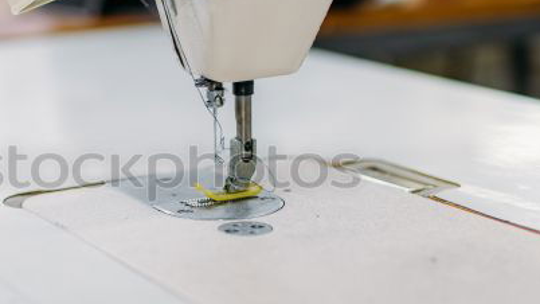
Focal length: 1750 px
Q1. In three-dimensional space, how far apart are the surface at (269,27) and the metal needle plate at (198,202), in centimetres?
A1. 6.2 cm

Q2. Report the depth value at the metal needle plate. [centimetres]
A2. 58.0 cm

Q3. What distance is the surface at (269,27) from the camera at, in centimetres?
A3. 57.5 cm

